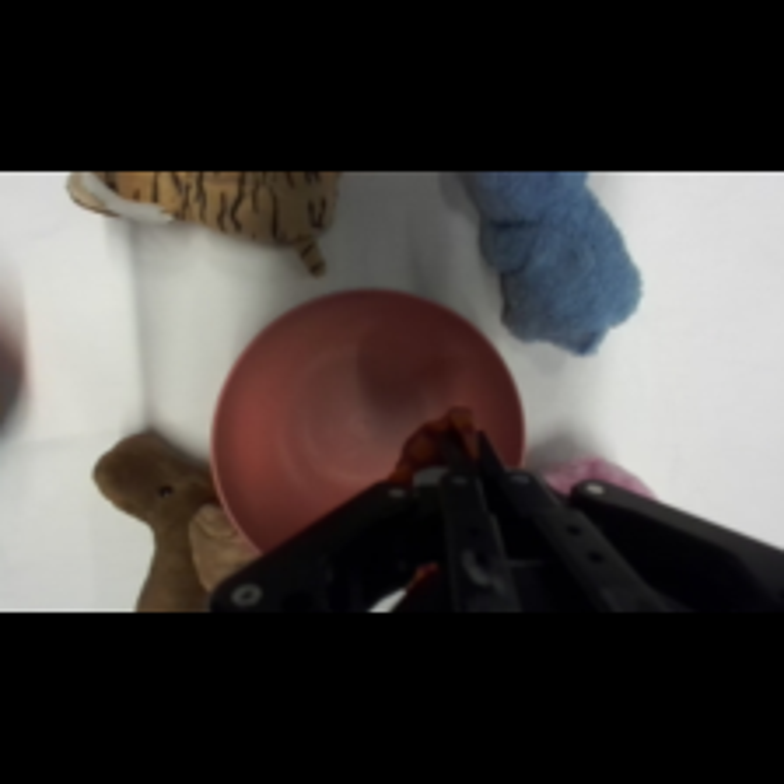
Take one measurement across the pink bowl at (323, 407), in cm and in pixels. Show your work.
True size ≈ 16.8 cm
Edge pixels: (213, 453), (497, 354)
Size in the image = √((497 − 213)² + (453 − 354)²) = 301 px
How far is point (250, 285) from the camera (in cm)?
27.2
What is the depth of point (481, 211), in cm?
25.0
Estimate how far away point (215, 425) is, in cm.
22.8
